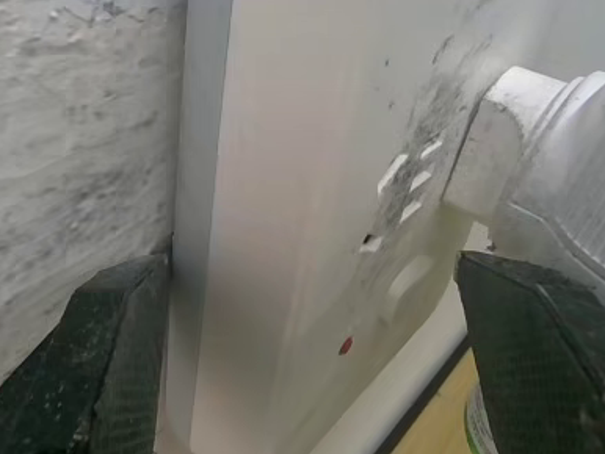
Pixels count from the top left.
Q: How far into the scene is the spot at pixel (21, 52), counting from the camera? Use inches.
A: Approximately 2.8 inches
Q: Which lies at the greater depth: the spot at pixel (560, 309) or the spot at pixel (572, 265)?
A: The spot at pixel (572, 265)
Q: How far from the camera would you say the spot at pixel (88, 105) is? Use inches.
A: Approximately 3.2 inches
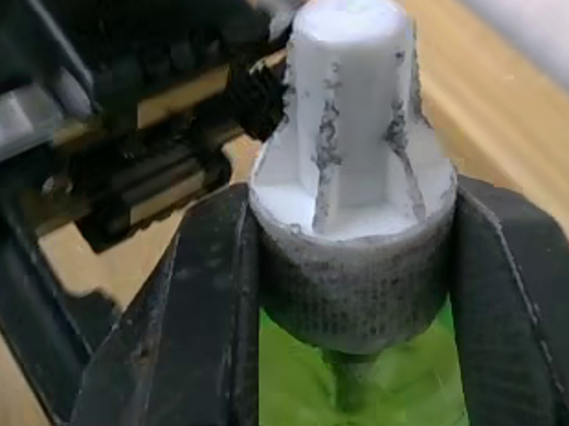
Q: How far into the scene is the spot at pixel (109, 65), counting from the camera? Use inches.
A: Approximately 4.7 inches
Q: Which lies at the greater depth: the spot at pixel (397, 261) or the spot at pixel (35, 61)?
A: The spot at pixel (35, 61)
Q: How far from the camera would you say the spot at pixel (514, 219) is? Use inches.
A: Approximately 3.1 inches
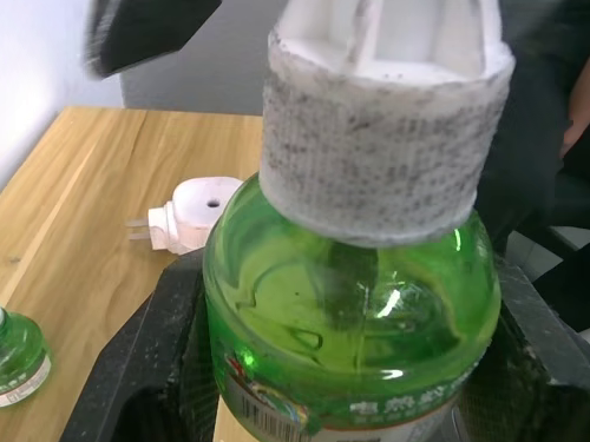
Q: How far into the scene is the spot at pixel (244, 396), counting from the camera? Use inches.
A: Approximately 2.6 inches
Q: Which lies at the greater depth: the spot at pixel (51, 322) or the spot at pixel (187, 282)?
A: The spot at pixel (51, 322)
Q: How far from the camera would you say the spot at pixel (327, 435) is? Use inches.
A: Approximately 2.4 inches
